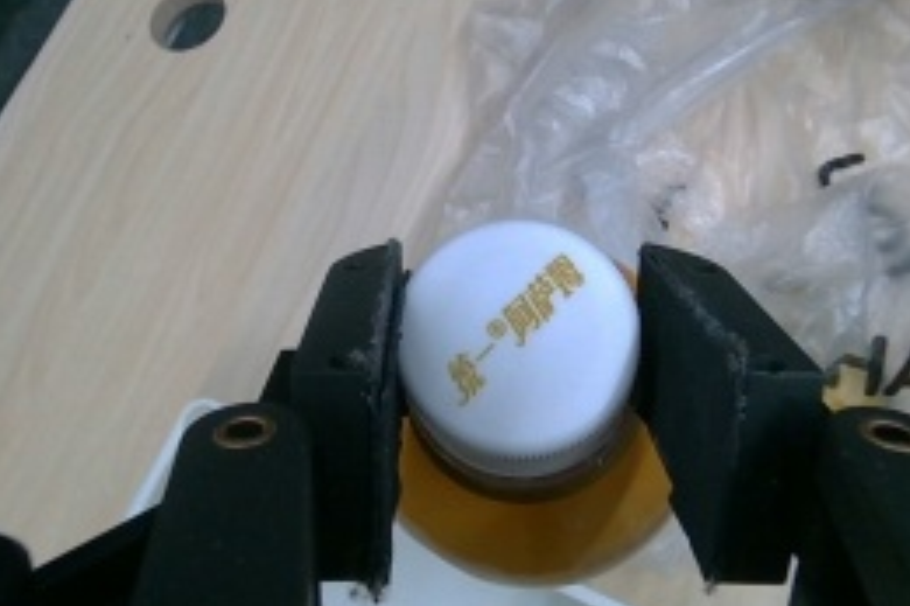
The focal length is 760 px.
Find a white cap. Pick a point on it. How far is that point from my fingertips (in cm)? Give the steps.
Where the fingertips would meet: pixel (520, 310), depth ≈ 11.4 cm
White cap: pixel (519, 348), depth ≈ 9.1 cm
Forward = object depth - fingertip depth = 9.1 - 11.4 = -2.3 cm
Right of the fingertips ≈ -0.2 cm
Down from the fingertips ≈ 0.3 cm
Total distance = √(forward² + right² + down²) = √((-2.3)² + (-0.2)² + 0.3²) = 2.3 cm
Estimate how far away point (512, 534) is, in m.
0.10
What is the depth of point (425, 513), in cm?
10.5
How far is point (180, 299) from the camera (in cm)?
40.5
